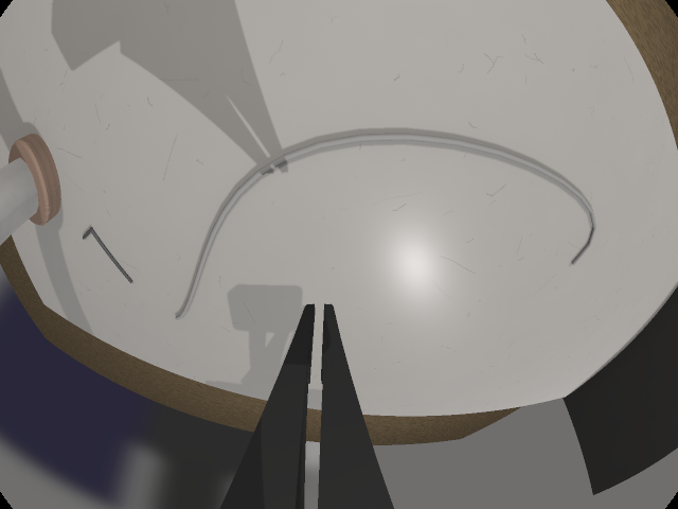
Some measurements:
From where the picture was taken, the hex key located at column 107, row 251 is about 17 cm away.
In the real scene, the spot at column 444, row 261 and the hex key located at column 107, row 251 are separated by 28 cm, point to point.
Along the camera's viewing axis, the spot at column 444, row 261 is 17 cm out.
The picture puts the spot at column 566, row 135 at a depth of 11 cm.
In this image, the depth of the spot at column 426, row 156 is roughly 13 cm.
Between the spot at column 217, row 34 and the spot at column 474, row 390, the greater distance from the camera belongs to the spot at column 474, row 390.
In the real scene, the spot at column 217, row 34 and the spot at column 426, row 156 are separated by 13 cm, point to point.
